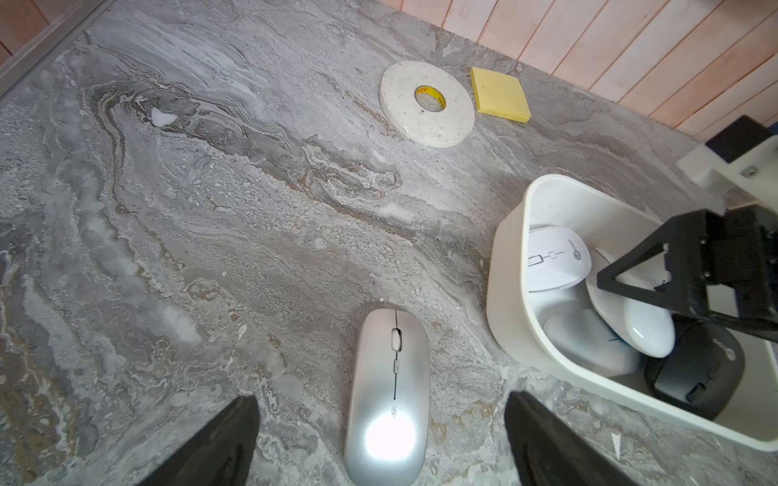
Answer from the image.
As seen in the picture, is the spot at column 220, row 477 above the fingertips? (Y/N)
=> N.
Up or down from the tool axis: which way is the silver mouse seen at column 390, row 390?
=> For pointing at the silver mouse seen at column 390, row 390, the required vertical shift in the gripper's own frame is down.
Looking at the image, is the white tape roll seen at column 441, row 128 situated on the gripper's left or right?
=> The answer is right.
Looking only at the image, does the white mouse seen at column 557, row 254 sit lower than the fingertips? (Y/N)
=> N.
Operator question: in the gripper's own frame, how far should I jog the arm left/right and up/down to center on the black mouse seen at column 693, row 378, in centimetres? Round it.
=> To line the gripper up with the black mouse seen at column 693, row 378 in its own frame, it should move 26cm right and 10cm down.
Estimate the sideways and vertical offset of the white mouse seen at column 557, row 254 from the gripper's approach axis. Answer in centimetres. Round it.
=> In gripper coordinates, pointing the fingers straight at the white mouse seen at column 557, row 254 calls for a shift of 17cm right and 3cm down.
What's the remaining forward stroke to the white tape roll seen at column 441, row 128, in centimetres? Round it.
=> Still 28cm.
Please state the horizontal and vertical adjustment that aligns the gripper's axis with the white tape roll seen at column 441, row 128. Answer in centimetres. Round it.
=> To center the white tape roll seen at column 441, row 128 on the tool axis, the gripper moves 7cm right and 6cm up.
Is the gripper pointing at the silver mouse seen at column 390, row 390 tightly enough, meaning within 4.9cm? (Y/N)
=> N
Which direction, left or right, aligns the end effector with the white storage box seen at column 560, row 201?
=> Right!
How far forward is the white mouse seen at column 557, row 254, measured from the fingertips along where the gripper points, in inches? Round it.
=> It's 6in.
